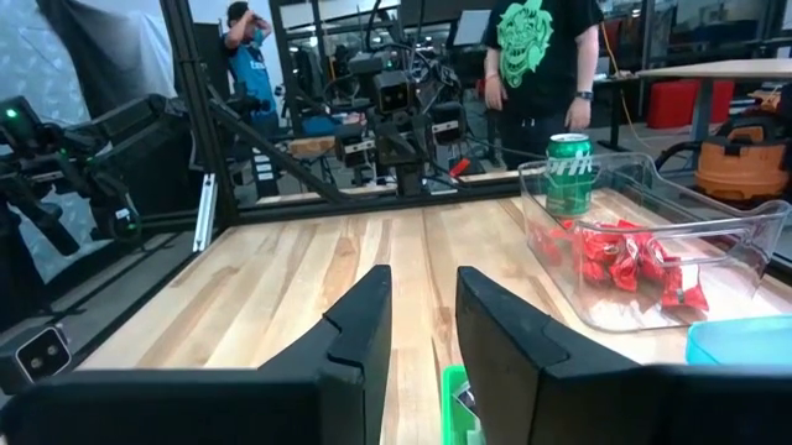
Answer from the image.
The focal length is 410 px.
Relative to the gripper's current aim, how far over and up or down is the teal bin located at (x=746, y=340) (mm)? Answer: right by 216 millimeters, down by 108 millimeters
Along the tool's pointing axis, how far past the tip is the teal bin located at (x=746, y=340) (mm)? Answer: 119 millimeters
